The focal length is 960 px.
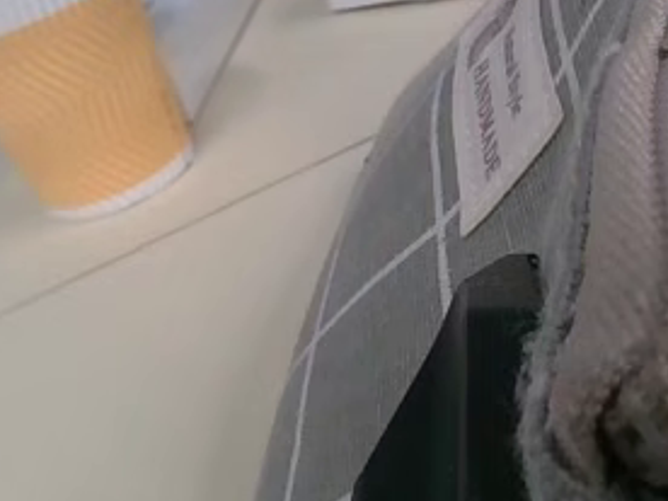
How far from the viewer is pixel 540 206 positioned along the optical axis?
12.1cm

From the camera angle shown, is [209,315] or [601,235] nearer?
[601,235]

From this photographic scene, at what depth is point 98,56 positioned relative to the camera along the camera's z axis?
0.312 meters

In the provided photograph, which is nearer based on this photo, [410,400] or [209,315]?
[410,400]

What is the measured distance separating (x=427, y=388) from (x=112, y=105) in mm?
265

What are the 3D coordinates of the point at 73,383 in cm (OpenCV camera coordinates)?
(-6.2, 3.2, 24.4)

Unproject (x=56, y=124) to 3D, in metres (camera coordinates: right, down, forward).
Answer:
(-0.087, -0.040, 0.318)

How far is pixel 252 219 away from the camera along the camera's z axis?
0.951 feet

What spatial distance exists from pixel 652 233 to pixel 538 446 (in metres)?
0.016

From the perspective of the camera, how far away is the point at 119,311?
0.268 metres

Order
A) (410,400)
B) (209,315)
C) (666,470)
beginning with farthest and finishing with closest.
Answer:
(209,315), (410,400), (666,470)

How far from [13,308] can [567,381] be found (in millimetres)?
257

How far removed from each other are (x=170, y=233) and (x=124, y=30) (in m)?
0.069

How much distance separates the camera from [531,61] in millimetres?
146

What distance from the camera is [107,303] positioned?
27.5cm

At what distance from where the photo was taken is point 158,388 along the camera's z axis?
9.02 inches

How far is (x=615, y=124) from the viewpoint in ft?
0.243

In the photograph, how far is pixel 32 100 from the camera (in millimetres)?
312

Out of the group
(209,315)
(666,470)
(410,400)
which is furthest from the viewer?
(209,315)

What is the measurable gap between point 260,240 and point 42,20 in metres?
0.097

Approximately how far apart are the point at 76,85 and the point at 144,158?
3.4cm

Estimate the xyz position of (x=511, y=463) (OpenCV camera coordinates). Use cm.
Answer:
(1.2, 1.5, 6.7)
